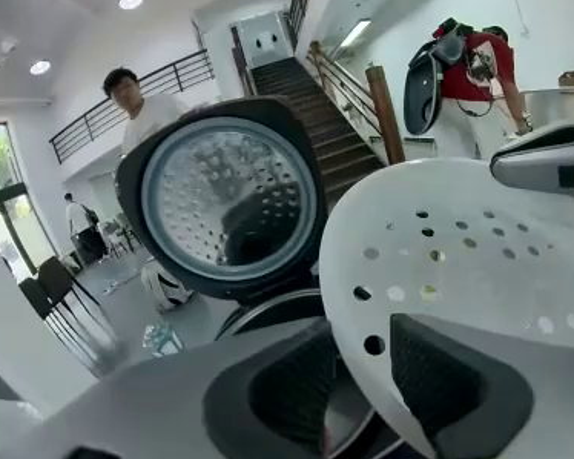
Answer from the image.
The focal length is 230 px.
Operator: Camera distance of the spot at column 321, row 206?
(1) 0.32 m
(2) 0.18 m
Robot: 1
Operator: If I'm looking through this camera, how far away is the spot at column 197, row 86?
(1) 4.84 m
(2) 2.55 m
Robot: 1
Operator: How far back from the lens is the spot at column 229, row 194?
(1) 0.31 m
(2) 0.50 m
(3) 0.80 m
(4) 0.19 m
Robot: 1
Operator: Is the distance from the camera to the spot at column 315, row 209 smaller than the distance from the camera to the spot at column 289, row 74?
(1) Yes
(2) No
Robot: 1
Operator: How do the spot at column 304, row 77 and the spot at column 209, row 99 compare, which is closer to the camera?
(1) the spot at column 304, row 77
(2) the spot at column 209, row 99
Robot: 1
